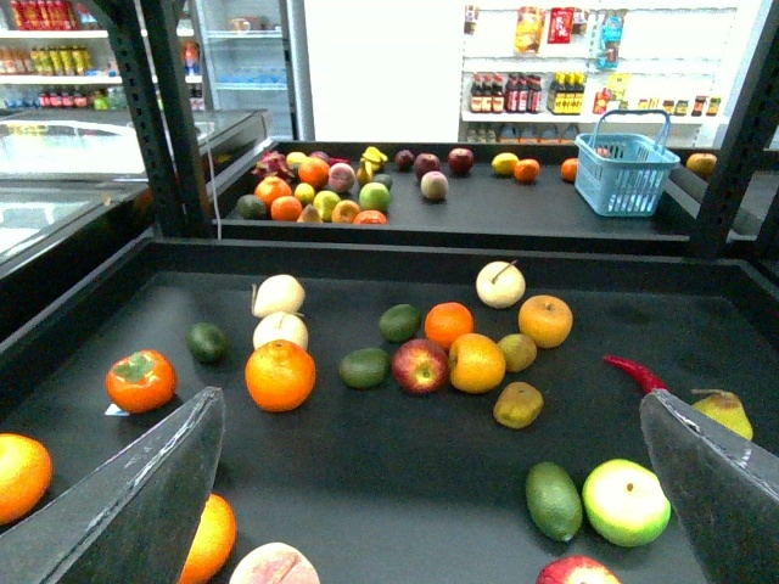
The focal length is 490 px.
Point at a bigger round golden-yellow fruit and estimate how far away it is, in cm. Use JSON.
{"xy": [545, 320], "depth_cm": 77.7}
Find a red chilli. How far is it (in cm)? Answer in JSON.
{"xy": [633, 370], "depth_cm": 73.0}
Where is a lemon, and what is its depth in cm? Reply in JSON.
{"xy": [504, 163], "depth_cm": 158.1}
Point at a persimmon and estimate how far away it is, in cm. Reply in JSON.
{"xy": [141, 378], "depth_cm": 64.9}
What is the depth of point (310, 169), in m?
1.568
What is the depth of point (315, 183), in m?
1.580
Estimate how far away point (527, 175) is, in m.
1.504
